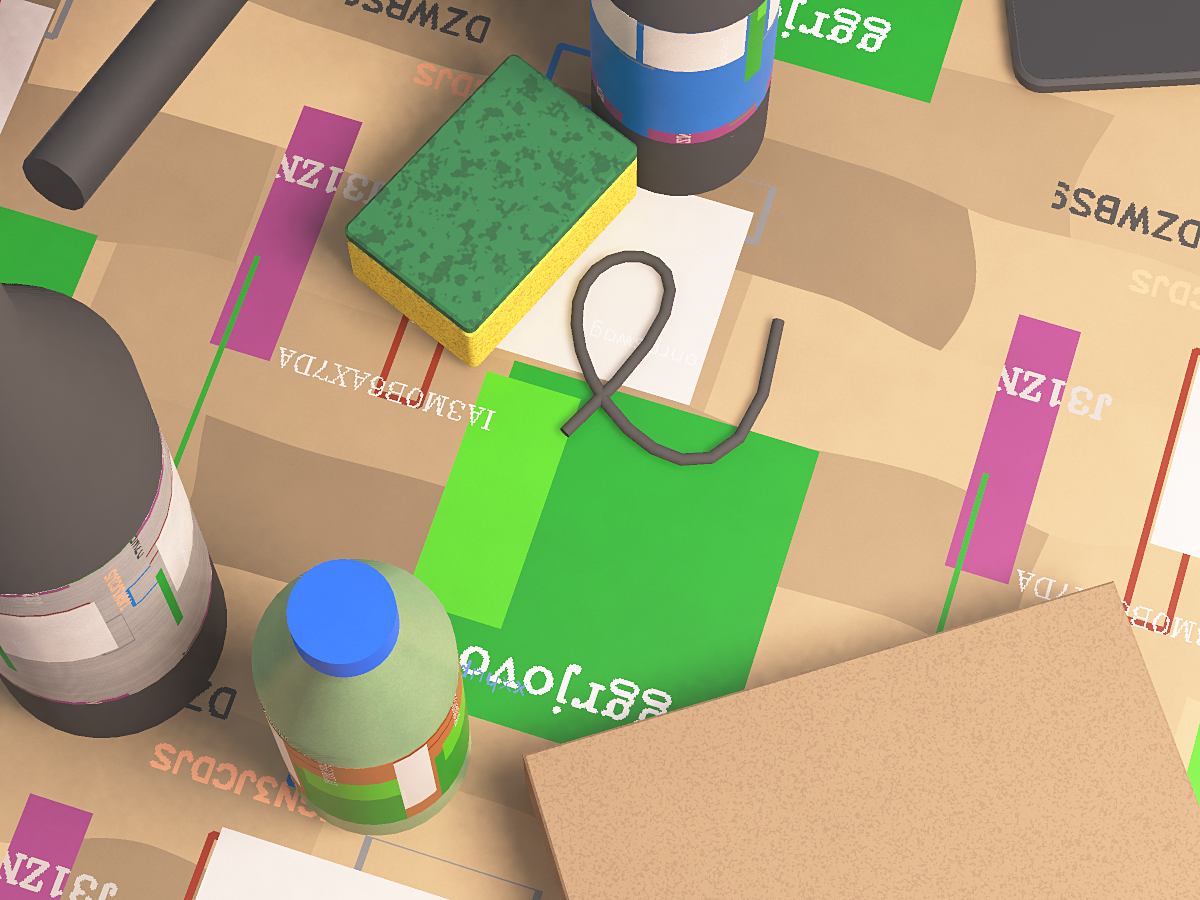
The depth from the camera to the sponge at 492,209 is 97.3cm.
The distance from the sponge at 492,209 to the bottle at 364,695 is 20.6cm.
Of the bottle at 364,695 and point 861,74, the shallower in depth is the bottle at 364,695.
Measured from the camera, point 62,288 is 100.3cm away.
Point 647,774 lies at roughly 90.8cm from the camera.
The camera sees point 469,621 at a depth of 96.2cm.
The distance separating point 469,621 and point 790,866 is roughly 13.7cm.
